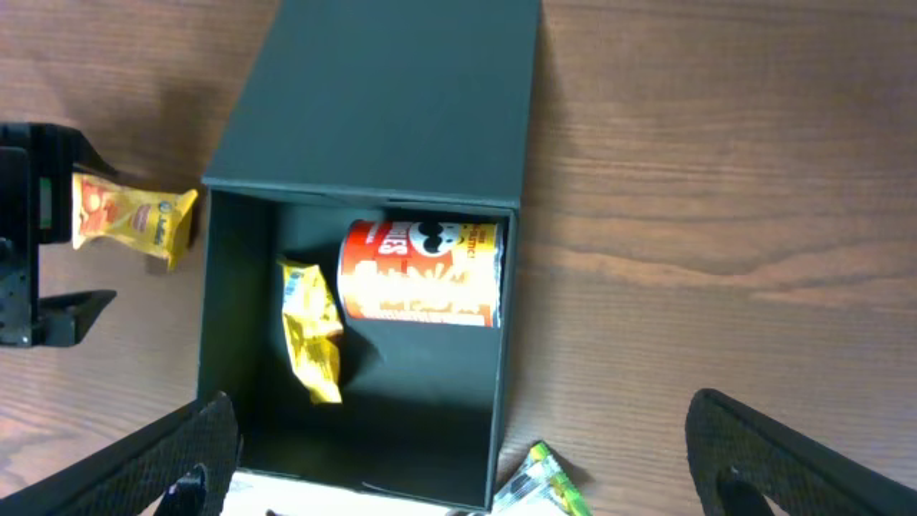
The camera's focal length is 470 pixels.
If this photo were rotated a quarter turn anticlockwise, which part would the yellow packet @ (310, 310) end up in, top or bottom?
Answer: bottom
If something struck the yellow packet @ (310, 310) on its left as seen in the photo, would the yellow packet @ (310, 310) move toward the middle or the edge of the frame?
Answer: the middle
